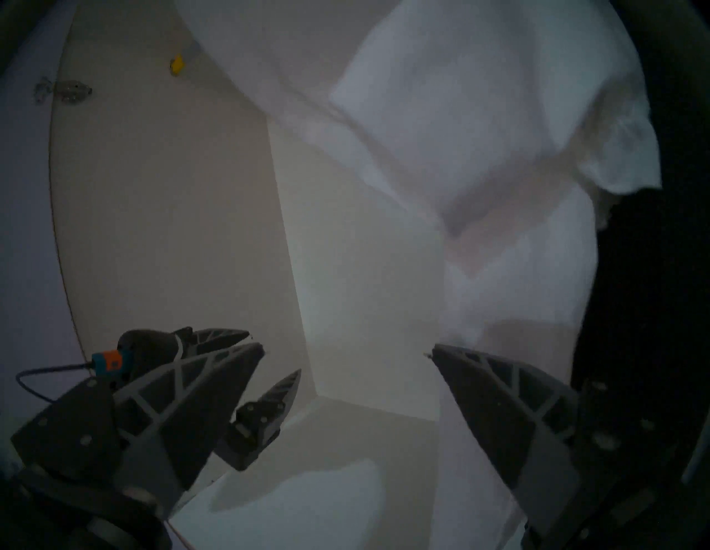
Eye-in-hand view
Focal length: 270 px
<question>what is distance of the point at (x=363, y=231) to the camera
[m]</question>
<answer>Approximately 0.644 m.</answer>
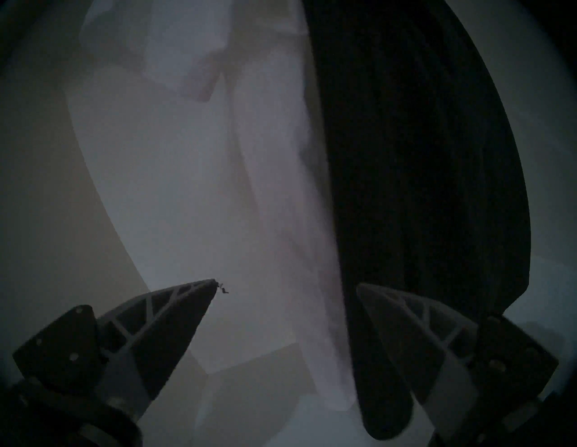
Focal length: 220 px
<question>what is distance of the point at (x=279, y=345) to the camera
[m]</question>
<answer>Approximately 0.595 m.</answer>
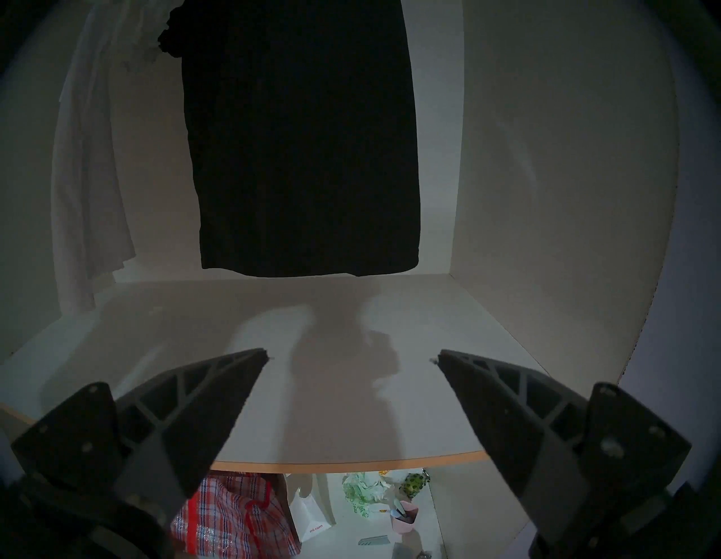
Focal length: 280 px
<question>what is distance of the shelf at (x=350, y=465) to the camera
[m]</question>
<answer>Approximately 0.268 m.</answer>
